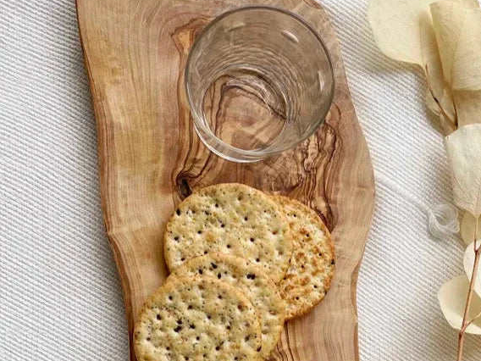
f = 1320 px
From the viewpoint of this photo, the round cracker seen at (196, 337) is 630 mm away.
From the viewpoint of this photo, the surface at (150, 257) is 634 mm away.
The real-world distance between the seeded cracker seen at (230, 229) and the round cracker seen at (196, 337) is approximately 55 mm.
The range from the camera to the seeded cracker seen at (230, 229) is 638 mm.
